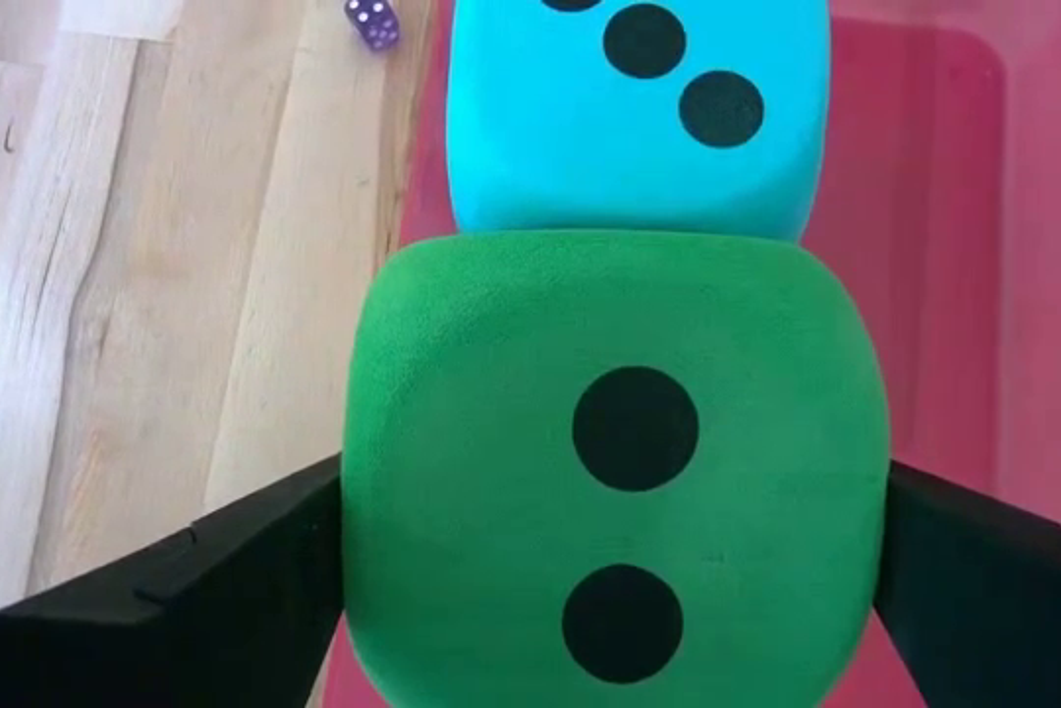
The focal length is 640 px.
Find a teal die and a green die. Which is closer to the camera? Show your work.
Teal die: at (635, 109), depth ~ 12.8 cm
Green die: at (614, 463), depth ~ 8.5 cm
Comparison: 8.5 < 12.8
Closer: green die
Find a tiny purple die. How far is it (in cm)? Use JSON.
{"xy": [382, 38], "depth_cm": 21.8}
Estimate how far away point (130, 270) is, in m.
0.211
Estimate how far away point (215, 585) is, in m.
0.064
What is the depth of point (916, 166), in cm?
20.9
